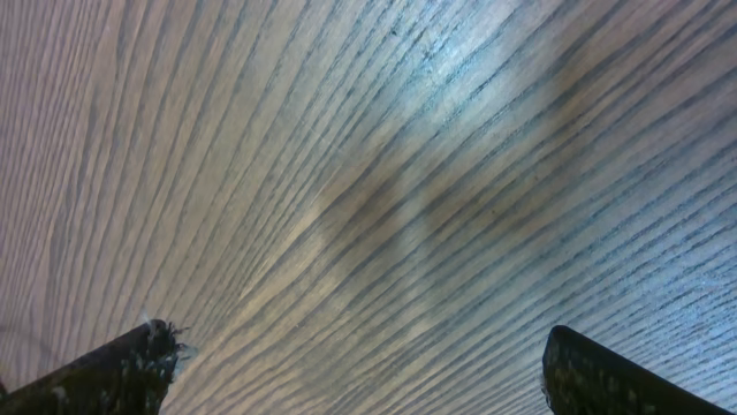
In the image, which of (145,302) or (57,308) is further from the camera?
(57,308)

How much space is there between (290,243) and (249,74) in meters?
0.073

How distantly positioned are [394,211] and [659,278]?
9.0 centimetres

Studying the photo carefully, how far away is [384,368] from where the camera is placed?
0.172 m

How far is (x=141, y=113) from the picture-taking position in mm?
174

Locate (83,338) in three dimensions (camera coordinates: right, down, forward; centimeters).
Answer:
(-20.0, 9.4, 26.3)

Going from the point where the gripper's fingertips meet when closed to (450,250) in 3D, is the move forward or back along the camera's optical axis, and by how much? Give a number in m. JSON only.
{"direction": "forward", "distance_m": 0.047}

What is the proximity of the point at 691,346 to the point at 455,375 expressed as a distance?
0.271ft

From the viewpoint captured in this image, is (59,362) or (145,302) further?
(59,362)

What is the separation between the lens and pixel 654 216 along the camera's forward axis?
0.114 metres

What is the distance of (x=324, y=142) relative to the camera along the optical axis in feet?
0.477

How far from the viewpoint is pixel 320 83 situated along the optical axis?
0.453 ft

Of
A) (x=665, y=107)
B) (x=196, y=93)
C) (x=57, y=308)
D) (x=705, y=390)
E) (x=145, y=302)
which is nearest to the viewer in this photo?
(x=665, y=107)

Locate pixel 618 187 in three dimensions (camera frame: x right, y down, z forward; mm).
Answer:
(78, -6, 115)

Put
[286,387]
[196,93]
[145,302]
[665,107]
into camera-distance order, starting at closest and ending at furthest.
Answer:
[665,107], [196,93], [286,387], [145,302]

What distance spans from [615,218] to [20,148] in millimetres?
300

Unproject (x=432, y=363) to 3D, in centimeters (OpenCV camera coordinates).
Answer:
(2.9, 6.8, 16.2)

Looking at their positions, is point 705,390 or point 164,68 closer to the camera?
point 705,390

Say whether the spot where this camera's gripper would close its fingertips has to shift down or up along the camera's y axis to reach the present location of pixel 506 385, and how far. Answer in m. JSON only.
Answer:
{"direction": "down", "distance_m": 0.039}

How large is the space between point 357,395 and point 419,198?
0.109 metres

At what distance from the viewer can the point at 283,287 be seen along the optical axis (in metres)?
0.178

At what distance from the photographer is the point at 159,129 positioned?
0.568ft

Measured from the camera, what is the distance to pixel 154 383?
3.29 inches

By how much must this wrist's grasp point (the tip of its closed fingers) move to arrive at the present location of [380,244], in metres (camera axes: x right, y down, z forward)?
(0.006, -0.019, 0.057)

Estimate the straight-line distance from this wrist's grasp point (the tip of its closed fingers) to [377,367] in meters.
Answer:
0.089

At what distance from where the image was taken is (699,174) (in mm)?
106

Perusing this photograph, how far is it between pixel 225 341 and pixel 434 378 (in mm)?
117
